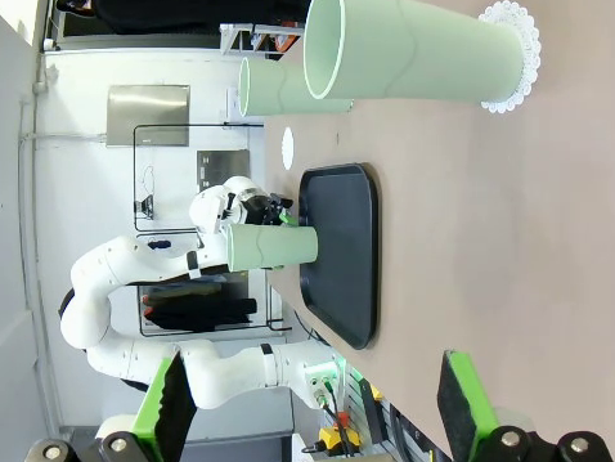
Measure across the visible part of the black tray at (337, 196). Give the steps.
Physical span: about 26.4 cm
Opposite edges: (338, 166), (338, 335)
Span in the image = 335 - 166 = 169 px
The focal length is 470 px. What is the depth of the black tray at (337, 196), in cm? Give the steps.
Distance from the camera = focal length * physical span / span in the image = 470 * 26.4 / 169 = 73.4 cm
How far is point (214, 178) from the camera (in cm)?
445.5
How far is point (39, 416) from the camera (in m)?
3.69
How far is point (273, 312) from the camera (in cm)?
460.7
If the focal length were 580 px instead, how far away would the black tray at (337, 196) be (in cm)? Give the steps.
Distance from the camera = focal length * physical span / span in the image = 580 * 26.4 / 169 = 90.6 cm
